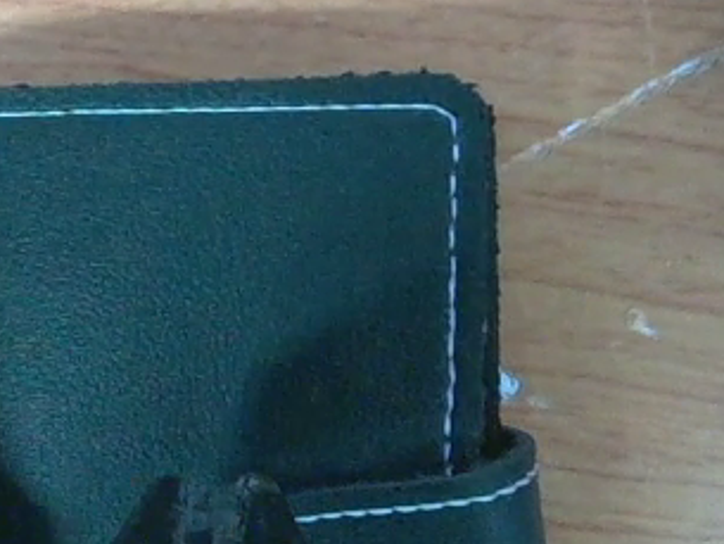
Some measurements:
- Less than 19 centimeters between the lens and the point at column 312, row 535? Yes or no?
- yes
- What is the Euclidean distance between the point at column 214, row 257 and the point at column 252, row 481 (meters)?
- About 0.029 meters, straight-line.
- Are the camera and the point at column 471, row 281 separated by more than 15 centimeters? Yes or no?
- no
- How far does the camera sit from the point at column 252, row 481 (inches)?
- Somewhere near 3.5 inches.
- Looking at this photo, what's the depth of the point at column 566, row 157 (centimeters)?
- 11.8 centimeters or so.
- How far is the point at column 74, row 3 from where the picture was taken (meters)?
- Roughly 0.123 meters from the viewpoint.
